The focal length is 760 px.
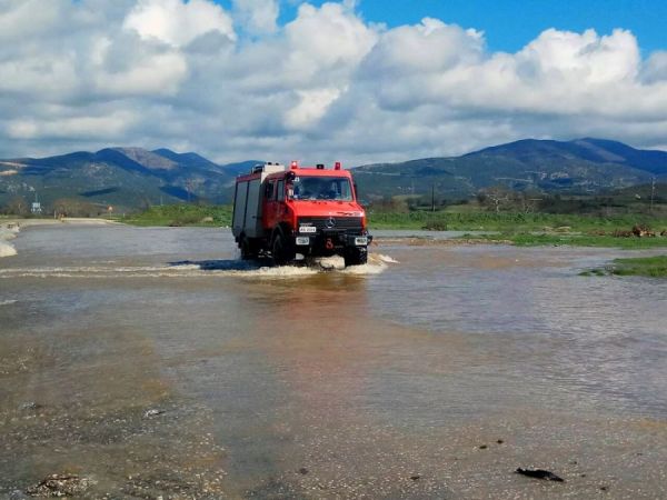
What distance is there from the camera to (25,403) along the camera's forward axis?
624cm

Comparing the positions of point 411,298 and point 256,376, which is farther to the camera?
point 411,298

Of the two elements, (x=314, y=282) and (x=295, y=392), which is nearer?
(x=295, y=392)

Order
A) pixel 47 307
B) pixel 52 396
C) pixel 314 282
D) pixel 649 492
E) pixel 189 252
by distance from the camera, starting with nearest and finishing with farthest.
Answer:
pixel 649 492 → pixel 52 396 → pixel 47 307 → pixel 314 282 → pixel 189 252

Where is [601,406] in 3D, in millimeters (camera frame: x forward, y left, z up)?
(6363, -2253, -1311)

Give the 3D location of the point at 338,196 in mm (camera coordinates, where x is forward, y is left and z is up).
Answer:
(19406, -128, 1380)

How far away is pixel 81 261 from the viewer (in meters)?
24.0

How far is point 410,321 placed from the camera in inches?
444

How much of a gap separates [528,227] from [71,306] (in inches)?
2095

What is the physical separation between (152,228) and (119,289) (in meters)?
53.3

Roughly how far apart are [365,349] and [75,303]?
6.53 metres

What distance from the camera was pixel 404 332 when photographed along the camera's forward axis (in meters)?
10.2

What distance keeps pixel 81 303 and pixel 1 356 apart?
16.2 feet

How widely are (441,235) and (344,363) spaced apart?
4217 cm

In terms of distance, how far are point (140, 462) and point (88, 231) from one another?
179 feet

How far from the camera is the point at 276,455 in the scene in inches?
197

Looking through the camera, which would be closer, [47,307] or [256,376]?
[256,376]

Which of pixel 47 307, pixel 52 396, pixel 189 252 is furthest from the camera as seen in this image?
pixel 189 252

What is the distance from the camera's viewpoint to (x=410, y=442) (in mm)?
5305

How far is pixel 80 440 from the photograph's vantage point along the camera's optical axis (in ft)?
17.3

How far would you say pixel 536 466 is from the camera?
189 inches

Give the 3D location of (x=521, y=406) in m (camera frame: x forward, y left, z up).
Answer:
(6.34, -1.58, -1.31)

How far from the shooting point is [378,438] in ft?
17.7
